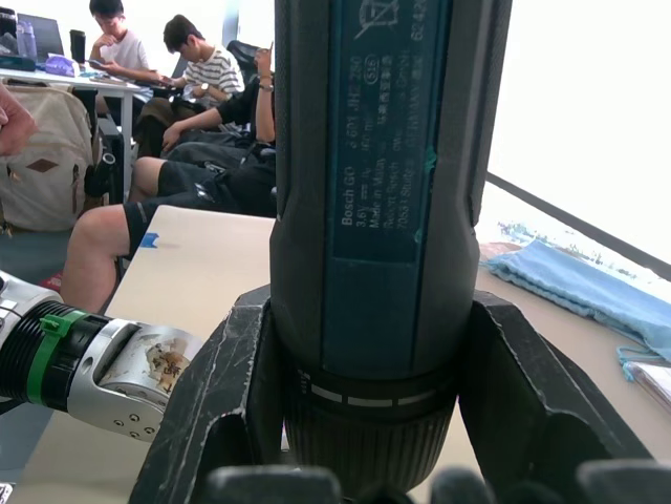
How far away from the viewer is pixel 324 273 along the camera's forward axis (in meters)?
0.065

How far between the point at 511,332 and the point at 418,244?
22mm

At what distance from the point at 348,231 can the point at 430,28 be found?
0.030 m

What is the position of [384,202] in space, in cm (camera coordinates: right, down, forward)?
(0.7, -0.7, 6.0)

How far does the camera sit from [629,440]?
0.180ft

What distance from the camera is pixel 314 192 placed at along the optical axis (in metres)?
0.062

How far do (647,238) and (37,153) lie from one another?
1.466 metres

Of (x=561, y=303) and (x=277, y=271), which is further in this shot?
(x=561, y=303)

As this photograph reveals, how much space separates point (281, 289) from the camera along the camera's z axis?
2.78 inches

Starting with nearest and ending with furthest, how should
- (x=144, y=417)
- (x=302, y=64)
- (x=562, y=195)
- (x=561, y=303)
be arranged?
(x=302, y=64)
(x=144, y=417)
(x=561, y=303)
(x=562, y=195)

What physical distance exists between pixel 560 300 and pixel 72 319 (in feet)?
1.965

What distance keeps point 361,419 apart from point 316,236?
0.111 ft

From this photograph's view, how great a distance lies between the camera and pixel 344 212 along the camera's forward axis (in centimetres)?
6.2

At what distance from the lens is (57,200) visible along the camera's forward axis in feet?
3.844

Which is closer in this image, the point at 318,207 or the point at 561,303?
the point at 318,207

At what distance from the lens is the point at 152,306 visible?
1.297 feet

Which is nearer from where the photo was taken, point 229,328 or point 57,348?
point 229,328

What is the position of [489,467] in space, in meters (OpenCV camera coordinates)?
(0.026, 0.038, 0.071)

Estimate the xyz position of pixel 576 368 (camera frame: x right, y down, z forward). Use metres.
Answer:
(0.036, 0.018, 0.062)

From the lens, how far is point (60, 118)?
1104 mm

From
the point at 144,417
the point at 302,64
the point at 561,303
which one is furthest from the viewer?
the point at 561,303

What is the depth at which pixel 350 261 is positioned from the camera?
0.063 m
